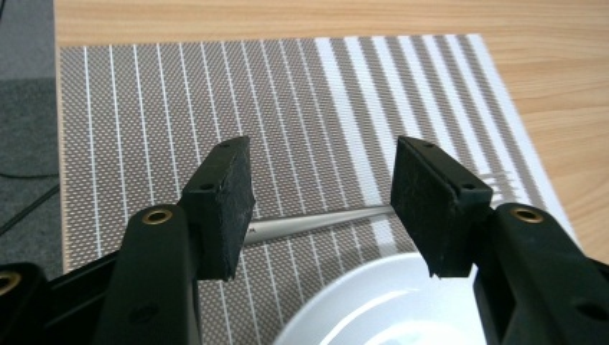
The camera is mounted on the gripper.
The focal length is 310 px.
Q: Compute the depth of the spot at pixel (207, 262) in camera coordinates.
A: around 8.0 cm
Q: Compute the depth of the fork at pixel (322, 220) in camera coordinates.
A: around 17.6 cm
Q: Compute the depth of the spot at pixel (303, 291) in camera coordinates.
A: around 16.2 cm
Q: Compute the depth of the spot at pixel (298, 258) in camera coordinates.
A: around 16.7 cm
Q: Compute the depth of the spot at pixel (454, 28) in camera coordinates.
A: around 25.9 cm
